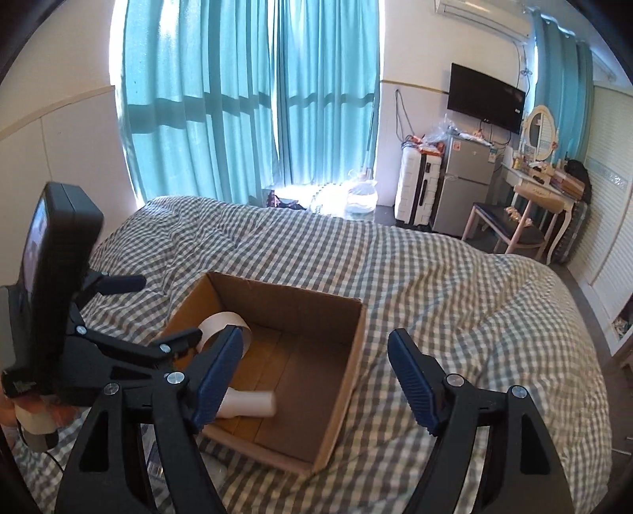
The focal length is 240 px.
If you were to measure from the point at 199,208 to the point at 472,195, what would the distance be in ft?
5.88

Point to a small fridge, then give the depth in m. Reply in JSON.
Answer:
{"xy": [463, 186], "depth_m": 1.501}

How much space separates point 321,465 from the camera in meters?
0.15

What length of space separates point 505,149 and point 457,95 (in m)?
0.62

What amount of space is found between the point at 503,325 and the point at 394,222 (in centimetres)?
170.8

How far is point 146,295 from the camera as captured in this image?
361 millimetres

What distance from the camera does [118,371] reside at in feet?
0.31

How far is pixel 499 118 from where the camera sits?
51.66 inches

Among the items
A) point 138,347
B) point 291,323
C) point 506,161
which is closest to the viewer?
point 138,347

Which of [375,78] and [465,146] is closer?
[465,146]

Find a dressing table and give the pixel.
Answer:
[542,190]

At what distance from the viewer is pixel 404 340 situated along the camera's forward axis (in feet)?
0.32

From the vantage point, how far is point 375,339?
332mm

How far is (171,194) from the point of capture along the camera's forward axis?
3.474ft

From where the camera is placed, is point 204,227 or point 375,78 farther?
point 375,78

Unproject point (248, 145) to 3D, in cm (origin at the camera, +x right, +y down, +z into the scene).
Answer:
(-49.1, -86.9, 157.7)

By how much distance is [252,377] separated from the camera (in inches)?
11.84

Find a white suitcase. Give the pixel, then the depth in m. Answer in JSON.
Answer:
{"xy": [419, 193], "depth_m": 1.630}

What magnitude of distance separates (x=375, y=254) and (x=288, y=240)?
18.3cm

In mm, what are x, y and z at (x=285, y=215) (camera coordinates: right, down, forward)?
(-77, -123, 593)

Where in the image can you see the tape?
[222,320]
